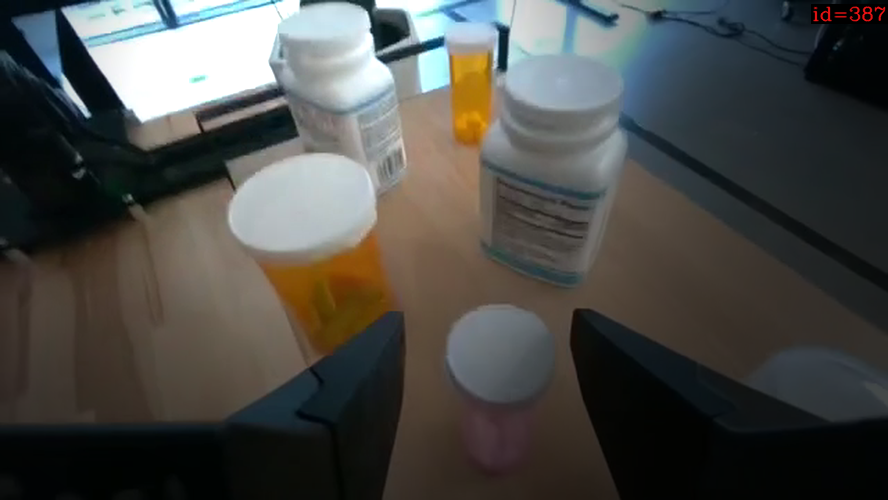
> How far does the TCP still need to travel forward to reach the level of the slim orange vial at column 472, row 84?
159 mm
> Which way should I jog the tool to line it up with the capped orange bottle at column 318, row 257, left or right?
Left
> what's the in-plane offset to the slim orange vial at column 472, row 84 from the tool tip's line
1 mm to the left and 55 mm up
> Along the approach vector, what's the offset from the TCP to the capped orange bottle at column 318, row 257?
25 mm
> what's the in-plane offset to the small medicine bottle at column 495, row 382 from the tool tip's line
1 mm to the left and 8 mm down
